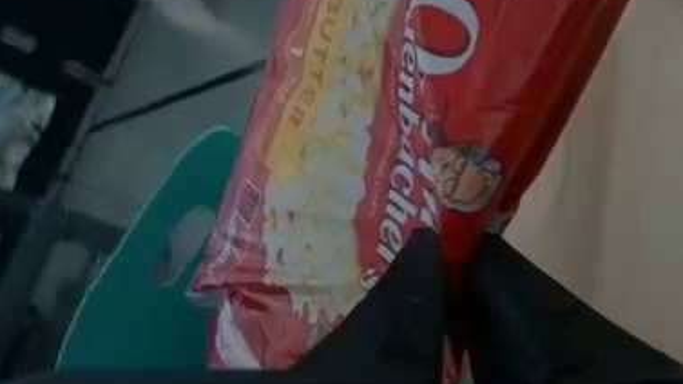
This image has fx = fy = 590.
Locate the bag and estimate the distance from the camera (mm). 423,64, 102 mm
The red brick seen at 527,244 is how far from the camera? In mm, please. No red brick in this image.
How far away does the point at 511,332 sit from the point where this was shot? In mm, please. ~72 mm.
